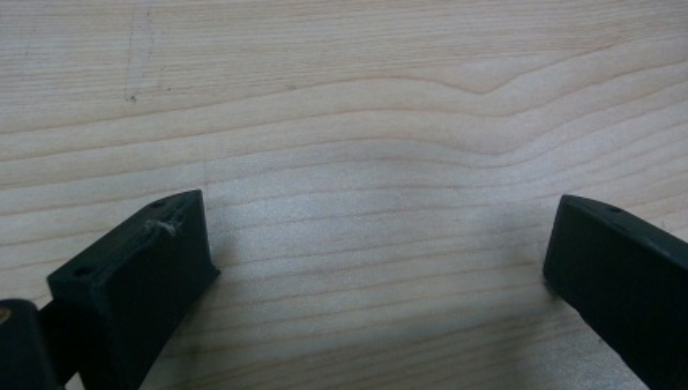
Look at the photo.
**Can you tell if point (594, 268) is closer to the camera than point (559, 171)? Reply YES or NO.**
YES

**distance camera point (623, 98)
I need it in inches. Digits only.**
4.8

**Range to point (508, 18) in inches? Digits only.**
5.4

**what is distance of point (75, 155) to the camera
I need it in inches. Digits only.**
4.2

